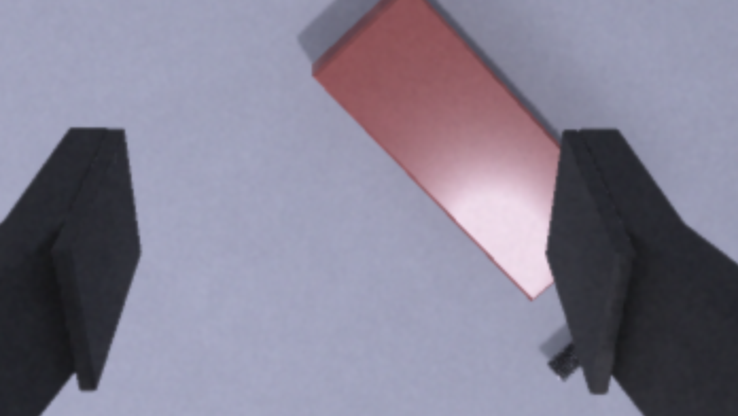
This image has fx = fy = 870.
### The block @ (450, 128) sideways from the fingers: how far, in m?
Right 0.030 m

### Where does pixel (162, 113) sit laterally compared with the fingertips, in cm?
Left 5.4 cm

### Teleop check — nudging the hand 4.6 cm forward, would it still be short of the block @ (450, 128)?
Yep

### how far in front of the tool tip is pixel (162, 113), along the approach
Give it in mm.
Around 110 mm

